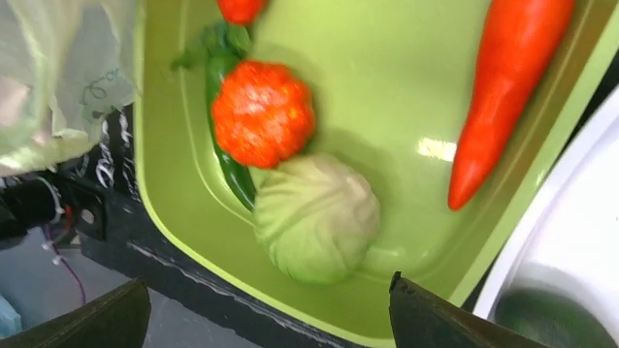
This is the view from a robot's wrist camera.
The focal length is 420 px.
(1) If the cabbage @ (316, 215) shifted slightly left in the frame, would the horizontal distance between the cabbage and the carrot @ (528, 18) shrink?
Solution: no
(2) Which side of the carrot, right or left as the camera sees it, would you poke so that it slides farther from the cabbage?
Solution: left
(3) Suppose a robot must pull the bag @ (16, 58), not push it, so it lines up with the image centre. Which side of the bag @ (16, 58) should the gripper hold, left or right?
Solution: right
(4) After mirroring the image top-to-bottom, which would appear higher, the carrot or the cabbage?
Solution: the cabbage
